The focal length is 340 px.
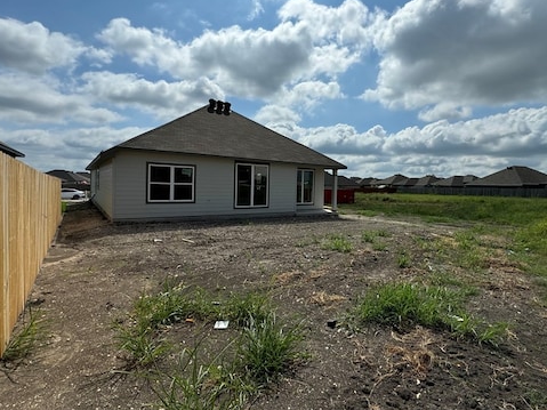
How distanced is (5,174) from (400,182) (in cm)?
8081

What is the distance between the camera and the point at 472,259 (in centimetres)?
624

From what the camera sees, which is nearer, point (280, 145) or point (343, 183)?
point (280, 145)

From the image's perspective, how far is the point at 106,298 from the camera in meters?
4.55

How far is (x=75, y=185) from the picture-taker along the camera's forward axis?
1818 inches

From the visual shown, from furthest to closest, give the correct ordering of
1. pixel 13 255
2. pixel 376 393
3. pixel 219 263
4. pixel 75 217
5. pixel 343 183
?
pixel 343 183, pixel 75 217, pixel 219 263, pixel 13 255, pixel 376 393

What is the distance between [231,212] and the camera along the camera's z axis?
13.7 m

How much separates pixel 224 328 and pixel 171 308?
0.71m

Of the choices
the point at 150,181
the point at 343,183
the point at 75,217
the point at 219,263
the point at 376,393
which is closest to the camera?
the point at 376,393

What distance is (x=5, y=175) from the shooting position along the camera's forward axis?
3.22 m

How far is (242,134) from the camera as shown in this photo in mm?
15545

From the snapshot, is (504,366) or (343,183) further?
(343,183)

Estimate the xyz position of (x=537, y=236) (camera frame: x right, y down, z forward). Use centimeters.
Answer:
(764, 92, 949)

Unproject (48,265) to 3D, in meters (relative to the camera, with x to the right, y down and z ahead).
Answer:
(-4.04, 1.08, 6.44)

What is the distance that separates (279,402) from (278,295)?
2093 millimetres

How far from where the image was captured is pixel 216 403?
7.78 feet

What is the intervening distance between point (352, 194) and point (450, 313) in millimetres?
23421

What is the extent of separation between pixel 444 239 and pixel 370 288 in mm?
5299

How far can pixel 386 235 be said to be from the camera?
9128 mm

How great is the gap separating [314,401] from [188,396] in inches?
32.6

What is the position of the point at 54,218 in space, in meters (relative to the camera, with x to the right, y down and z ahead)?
(-6.11, 0.37, 9.95)

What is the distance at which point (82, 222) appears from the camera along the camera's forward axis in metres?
13.1
